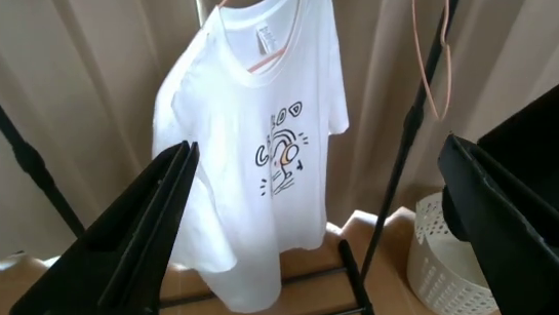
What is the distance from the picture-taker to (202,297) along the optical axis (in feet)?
4.11

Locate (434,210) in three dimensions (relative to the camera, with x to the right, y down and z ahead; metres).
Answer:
(0.581, 0.200, 1.227)

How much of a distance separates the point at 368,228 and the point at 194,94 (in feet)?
4.02

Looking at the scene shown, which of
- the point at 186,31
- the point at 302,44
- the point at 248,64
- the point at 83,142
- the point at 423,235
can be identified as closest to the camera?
the point at 248,64

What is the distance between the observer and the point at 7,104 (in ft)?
2.55

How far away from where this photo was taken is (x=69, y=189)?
99.8cm

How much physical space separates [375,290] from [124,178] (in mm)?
970

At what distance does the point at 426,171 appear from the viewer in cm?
127.8

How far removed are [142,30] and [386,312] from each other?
1.17 m

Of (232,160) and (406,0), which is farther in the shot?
(406,0)

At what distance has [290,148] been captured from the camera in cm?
75.6

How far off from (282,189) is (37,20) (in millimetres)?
608

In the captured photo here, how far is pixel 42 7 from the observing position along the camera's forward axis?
25.77 inches

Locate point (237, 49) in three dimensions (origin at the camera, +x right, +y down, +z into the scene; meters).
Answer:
(-0.057, -0.149, 0.472)

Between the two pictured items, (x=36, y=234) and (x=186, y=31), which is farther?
(x=36, y=234)

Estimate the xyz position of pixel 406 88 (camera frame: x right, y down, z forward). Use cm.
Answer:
(38.1, -20.5, 99.0)

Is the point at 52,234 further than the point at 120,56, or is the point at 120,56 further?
the point at 52,234

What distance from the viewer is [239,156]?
1.837 feet

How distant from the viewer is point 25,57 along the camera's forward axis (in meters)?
0.71

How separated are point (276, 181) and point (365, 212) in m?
0.79

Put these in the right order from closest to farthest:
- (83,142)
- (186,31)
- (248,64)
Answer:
(248,64) → (186,31) → (83,142)

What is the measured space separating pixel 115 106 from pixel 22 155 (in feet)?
0.89

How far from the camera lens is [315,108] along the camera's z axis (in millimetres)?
740
